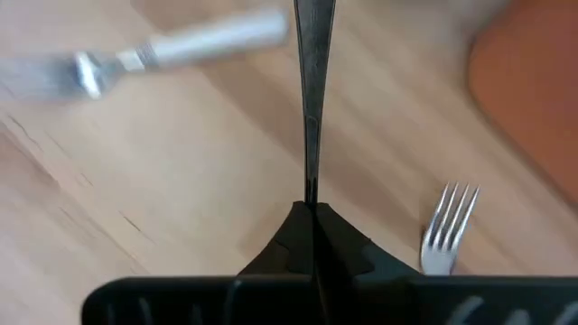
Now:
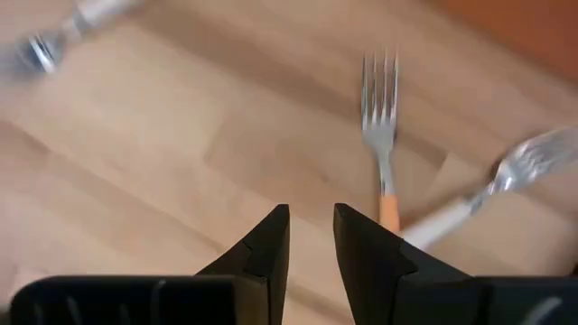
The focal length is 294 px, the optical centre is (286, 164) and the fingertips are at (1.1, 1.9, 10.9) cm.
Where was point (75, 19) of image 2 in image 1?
[140, 53]
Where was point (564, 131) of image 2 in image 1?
out of view
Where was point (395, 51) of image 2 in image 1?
[477, 185]
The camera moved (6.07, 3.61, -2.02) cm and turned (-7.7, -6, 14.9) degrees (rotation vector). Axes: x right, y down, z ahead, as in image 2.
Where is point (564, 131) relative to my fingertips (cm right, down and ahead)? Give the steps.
Same point in image 1: out of view, so can't triangulate
Estimated depth ~ 19.8 cm
Right of the camera ~ 19.0 cm
Down from the camera ~ -2.2 cm
From the fingertips = (right, down, depth) - fingertips = (19.0, -2.2, 19.8) - (1.1, 1.9, 10.9) = (17.9, -4.1, 8.9) cm
Between the fingers? no
